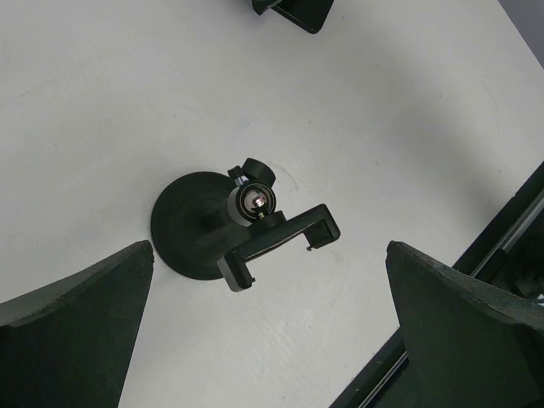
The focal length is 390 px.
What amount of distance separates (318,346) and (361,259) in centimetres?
11.2

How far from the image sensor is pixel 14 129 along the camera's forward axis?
0.367 m

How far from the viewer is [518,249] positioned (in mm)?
545

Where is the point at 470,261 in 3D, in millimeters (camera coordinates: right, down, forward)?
(267, 77, 522)

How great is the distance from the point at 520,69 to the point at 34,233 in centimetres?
70.8

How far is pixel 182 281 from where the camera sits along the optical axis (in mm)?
395

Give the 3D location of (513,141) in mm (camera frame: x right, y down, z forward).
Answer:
(364, -94, 585)

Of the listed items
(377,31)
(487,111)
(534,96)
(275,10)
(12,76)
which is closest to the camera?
(12,76)

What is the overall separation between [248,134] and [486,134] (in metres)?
0.363

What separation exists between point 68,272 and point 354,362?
316mm

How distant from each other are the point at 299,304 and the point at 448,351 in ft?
1.129

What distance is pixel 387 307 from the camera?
46.8 cm

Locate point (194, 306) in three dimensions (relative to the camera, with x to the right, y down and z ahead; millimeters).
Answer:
(-78, 103, 395)

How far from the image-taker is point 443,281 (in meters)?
0.101

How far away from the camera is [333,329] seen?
0.441 m

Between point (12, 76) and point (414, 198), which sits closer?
point (12, 76)

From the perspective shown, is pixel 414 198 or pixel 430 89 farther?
pixel 430 89

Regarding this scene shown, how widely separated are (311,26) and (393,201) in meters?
0.242

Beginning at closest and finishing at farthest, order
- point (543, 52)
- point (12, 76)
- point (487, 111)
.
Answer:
point (12, 76)
point (487, 111)
point (543, 52)

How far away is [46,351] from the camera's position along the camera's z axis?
0.264 ft

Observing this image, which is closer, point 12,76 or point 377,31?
point 12,76

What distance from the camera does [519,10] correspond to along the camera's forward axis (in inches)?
25.54

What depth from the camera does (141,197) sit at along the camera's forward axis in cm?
39.5
